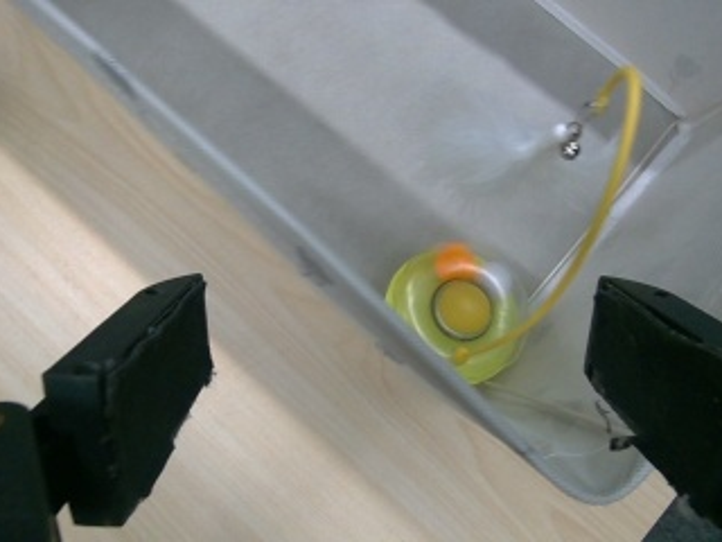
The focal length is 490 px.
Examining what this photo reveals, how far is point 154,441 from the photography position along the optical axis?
75 millimetres

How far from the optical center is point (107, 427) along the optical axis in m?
0.063

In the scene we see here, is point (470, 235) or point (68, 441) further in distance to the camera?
point (470, 235)

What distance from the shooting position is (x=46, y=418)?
0.063 meters

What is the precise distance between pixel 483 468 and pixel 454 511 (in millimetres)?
35

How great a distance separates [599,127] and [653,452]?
0.334 m

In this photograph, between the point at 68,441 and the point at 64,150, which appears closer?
the point at 68,441

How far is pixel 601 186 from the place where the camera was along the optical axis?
356 mm

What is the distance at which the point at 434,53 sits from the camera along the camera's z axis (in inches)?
14.50

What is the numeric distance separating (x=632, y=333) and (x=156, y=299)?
83 mm

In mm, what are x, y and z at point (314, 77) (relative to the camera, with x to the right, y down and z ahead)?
(-35, -145, 367)

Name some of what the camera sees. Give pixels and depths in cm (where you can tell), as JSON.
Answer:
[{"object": "yellow cord", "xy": [601, 213]}, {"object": "yellow round toy", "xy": [456, 312], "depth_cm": 29.0}]

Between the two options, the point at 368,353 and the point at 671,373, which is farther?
the point at 368,353

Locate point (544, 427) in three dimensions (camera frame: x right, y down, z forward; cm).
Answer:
(7.8, 6.6, 20.7)

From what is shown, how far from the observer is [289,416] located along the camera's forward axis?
341mm

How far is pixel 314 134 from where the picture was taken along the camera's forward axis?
36.2cm

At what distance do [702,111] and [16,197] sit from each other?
49.7 centimetres

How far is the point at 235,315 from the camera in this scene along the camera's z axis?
1.145 feet
